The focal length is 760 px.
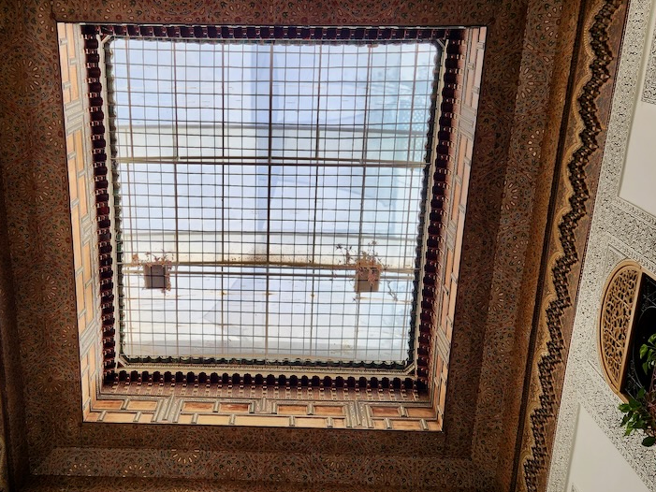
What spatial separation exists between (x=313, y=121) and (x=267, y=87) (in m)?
0.34

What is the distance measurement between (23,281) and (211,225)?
3.97 ft

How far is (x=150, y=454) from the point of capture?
492cm

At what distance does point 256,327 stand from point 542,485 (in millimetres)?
2076

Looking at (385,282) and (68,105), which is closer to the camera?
(68,105)

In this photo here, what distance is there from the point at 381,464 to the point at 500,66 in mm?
2585

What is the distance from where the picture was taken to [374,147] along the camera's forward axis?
4.70 m

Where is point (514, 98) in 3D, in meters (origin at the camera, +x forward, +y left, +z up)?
(4.25, -0.99, 0.78)

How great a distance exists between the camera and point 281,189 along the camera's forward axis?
15.8 ft

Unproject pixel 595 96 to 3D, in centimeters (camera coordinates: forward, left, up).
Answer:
(395, -131, 73)

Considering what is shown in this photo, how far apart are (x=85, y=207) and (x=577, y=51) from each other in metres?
2.87

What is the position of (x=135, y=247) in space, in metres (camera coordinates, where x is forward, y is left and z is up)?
(4.93, 1.27, -0.01)

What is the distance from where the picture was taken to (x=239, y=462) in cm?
497

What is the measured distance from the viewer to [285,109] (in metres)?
4.59

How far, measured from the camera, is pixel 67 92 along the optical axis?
4.17 metres

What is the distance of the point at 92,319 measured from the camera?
4832mm

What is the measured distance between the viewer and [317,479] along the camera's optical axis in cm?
500

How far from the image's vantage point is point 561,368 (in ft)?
14.2

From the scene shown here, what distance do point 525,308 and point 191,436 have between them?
2.25 m

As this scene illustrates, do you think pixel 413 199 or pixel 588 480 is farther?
pixel 413 199

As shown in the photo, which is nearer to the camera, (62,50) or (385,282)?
(62,50)
